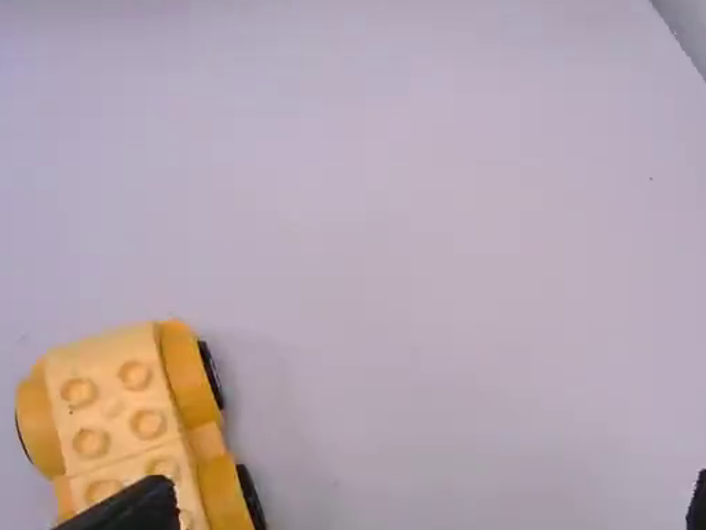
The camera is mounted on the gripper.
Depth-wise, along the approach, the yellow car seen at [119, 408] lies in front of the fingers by 62 millimetres.
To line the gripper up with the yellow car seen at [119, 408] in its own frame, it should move 97 millimetres left and 27 millimetres down.
